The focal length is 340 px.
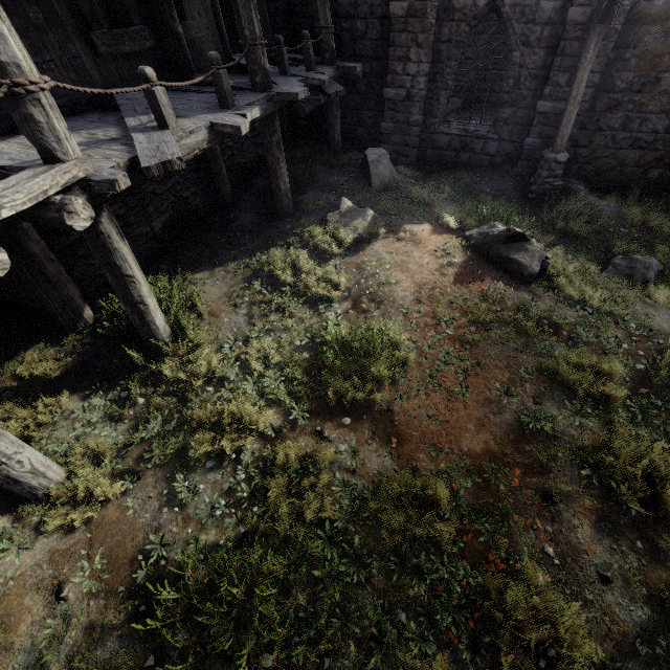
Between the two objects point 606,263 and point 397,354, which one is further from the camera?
point 606,263

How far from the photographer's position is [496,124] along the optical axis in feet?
36.0

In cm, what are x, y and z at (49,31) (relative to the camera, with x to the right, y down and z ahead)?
(-436, -463, 512)

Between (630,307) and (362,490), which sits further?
(630,307)

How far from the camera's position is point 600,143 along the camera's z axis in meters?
10.5

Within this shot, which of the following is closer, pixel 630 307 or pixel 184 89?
pixel 630 307

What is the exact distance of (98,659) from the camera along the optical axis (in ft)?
10.5

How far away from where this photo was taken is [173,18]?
6.58 meters

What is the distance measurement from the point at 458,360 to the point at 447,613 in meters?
3.14

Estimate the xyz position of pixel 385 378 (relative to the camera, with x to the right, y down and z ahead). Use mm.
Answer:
(780, 668, 5148)

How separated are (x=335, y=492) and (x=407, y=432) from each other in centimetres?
123

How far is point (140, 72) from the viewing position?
4355mm

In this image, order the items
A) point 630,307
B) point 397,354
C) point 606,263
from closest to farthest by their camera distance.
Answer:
point 397,354
point 630,307
point 606,263

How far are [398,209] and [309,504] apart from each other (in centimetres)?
698

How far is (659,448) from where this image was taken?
401 cm

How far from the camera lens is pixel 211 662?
3166 millimetres

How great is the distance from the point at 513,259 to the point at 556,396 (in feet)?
9.35

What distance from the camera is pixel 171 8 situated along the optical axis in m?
6.50

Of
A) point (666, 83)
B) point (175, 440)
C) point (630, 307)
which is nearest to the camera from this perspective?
point (175, 440)

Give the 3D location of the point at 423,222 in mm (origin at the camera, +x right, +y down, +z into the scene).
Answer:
(2067, -2630, 7828)

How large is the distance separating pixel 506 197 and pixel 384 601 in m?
10.3

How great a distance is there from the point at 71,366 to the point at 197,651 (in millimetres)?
4536

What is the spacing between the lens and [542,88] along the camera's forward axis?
32.8 feet
